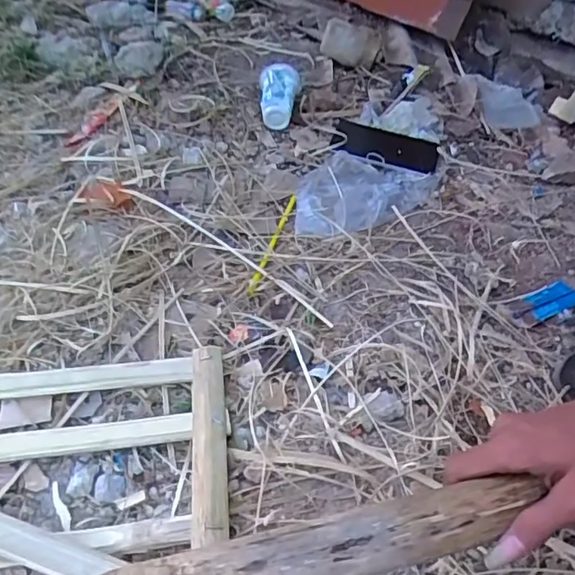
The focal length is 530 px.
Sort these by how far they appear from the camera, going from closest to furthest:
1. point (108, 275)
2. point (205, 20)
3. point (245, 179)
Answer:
point (108, 275), point (245, 179), point (205, 20)

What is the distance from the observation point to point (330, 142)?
82.1 cm

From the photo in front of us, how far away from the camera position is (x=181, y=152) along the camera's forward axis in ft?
2.576

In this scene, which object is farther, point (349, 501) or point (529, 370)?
point (529, 370)

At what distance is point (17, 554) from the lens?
380mm

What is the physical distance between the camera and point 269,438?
18.25 inches

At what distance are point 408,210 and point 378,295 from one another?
17.5 centimetres

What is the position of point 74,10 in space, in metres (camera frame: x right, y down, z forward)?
(-0.428, -0.558, 1.070)

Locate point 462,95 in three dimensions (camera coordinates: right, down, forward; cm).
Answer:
(31.5, -34.4, 95.6)

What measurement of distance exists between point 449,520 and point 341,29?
0.912 m

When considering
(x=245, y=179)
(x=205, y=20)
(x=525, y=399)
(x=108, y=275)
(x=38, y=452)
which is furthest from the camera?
(x=205, y=20)

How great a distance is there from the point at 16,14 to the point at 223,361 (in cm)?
93.8

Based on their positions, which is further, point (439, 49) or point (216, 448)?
point (439, 49)

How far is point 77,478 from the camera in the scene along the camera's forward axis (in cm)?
44.7

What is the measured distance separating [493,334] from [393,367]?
5.00 inches

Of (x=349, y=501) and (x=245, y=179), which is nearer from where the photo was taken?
(x=349, y=501)

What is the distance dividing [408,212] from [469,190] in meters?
0.111

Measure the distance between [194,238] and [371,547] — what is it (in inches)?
17.15

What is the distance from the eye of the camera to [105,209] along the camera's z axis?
2.257 ft

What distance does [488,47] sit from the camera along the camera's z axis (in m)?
1.139

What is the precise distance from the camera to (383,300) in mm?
597

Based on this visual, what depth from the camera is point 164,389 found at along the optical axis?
19.61 inches

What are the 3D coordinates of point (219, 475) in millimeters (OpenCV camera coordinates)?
(-55, 152, 429)
